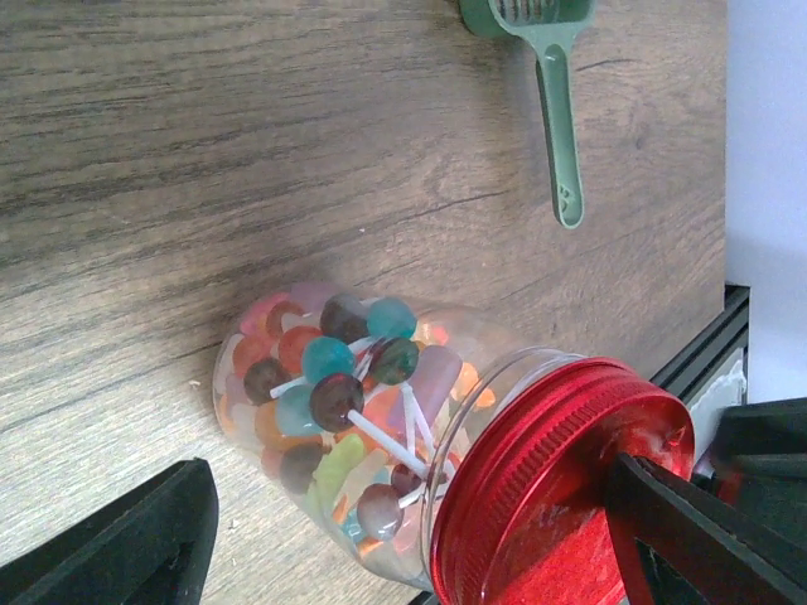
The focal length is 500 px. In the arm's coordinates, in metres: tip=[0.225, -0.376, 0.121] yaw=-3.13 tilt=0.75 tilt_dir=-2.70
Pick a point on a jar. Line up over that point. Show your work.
Jar: pixel (444, 444)
Where the gripper would land: (411, 486)
Gap right in the picture ≈ 0.005 m
Gap up in the picture ≈ 0.008 m
Picture right, in the arm's axes = (cos(yaw), sin(yaw)) = (cos(-3.13), sin(-3.13)) = (-1.000, -0.012)
Picture up, in the arm's axes = (-sin(yaw), cos(yaw)) = (0.012, -1.000)
Move = gap right * picture right + gap up * picture up = 0.005 * (-1.000, -0.012) + 0.008 * (0.012, -1.000) = (-0.005, -0.008) m
Goal = tip + move = (0.225, -0.376) + (-0.005, -0.008) = (0.220, -0.384) m
Distance to move = sqrt((-0.005)^2 + (-0.008)^2) = 0.009 m
Already lined up (within 0.02 m)? 0.009 < 0.02, so yes
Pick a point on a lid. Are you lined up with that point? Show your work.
Lid: pixel (527, 485)
Where the gripper would land: (411, 486)
Gap right in the picture ≈ 0.005 m
Gap up in the picture ≈ 0.007 m
Picture right, in the arm's axes = (cos(yaw), sin(yaw)) = (cos(-3.13), sin(-3.13)) = (-1.000, -0.012)
Picture up, in the arm's axes = (-sin(yaw), cos(yaw)) = (0.012, -1.000)
Move = gap right * picture right + gap up * picture up = 0.005 * (-1.000, -0.012) + 0.007 * (0.012, -1.000) = (-0.005, -0.007) m
Goal = tip + move = (0.225, -0.376) + (-0.005, -0.007) = (0.220, -0.383) m
Distance to move = sqrt((-0.005)^2 + (-0.007)^2) = 0.009 m
Lined up (within 0.02 m)? 0.009 < 0.02, so yes
